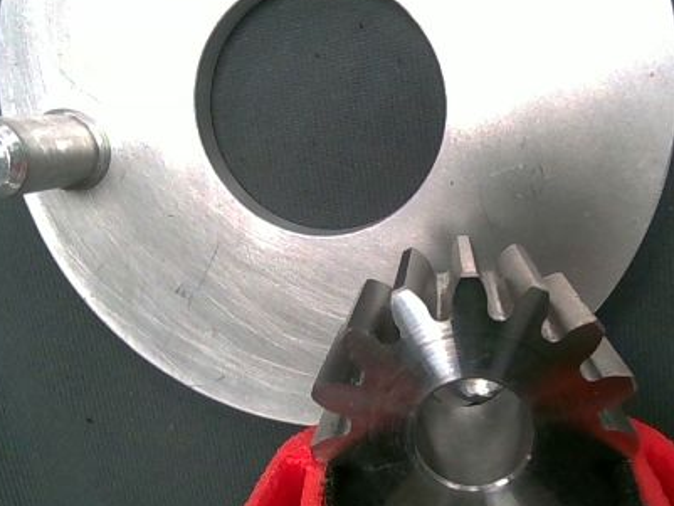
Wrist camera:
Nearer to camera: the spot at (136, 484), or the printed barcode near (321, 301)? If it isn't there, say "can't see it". can't see it
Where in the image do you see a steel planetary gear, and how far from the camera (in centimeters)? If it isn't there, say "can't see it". (466, 374), 7.7cm
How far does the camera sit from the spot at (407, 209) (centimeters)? 12.5cm
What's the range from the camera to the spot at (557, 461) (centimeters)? 7.8cm
